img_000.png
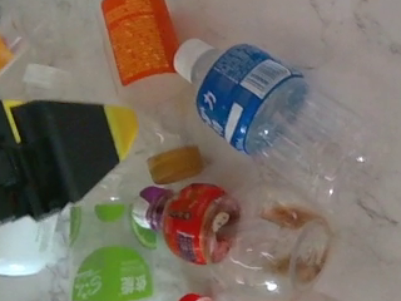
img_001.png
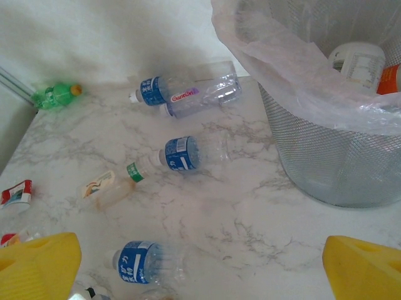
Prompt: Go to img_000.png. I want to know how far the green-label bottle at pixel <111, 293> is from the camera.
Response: 36.9 centimeters.

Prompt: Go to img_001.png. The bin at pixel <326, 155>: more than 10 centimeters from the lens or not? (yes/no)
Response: Yes.

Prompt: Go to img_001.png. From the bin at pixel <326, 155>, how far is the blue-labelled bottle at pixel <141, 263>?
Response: 30.4 centimeters.

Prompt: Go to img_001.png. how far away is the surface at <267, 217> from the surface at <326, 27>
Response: 28.9 centimeters.

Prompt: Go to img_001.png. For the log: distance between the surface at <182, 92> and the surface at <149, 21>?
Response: 15.0 centimeters.

